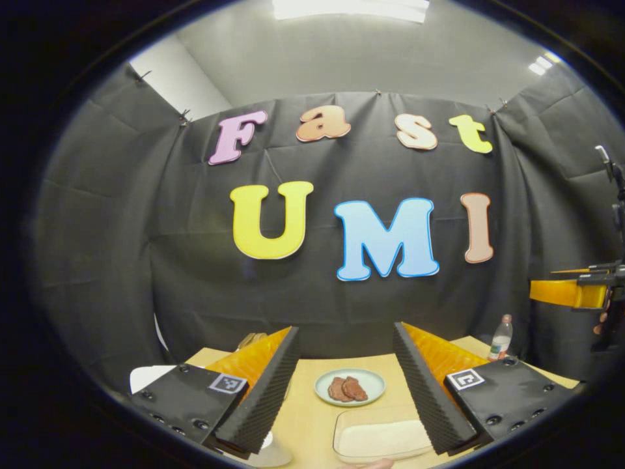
Prompt: How far does the camera sit from the surface at (x=382, y=311)?
a) 0.330 meters
b) 0.691 meters
c) 0.158 meters
d) 1.447 meters
Response: b) 0.691 meters

Prompt: If I drew a straight line from the surface at (x=235, y=293) to the surface at (x=405, y=146), how long would it be?
a) 1.627 meters
b) 0.994 meters
c) 2.661 meters
d) 0.608 meters
Response: b) 0.994 meters

Prompt: I need to know which is nearer the camera, the surface at (x=446, y=248) or the surface at (x=196, y=317).
a) the surface at (x=446, y=248)
b) the surface at (x=196, y=317)
Response: a) the surface at (x=446, y=248)

Prompt: Please tell me the depth of the surface at (x=405, y=146) as seen from the camera.
a) 1.230 meters
b) 0.747 meters
Response: b) 0.747 meters

Prompt: Depth of the surface at (x=370, y=238) from the viewer?
a) 0.230 meters
b) 0.405 meters
c) 0.712 meters
Response: c) 0.712 meters

Prompt: From the camera, how far is the surface at (x=235, y=293)?
a) 0.463 meters
b) 0.782 meters
c) 0.162 meters
d) 0.274 meters
Response: b) 0.782 meters

Prompt: Tell me how far into the scene the surface at (x=170, y=274) sits, measured from the camera.
a) 0.820 meters
b) 1.638 meters
Response: a) 0.820 meters

Prompt: how far is the surface at (x=446, y=248) from the surface at (x=382, y=311) in real life
a) 0.744 meters
b) 0.369 meters
Response: b) 0.369 meters

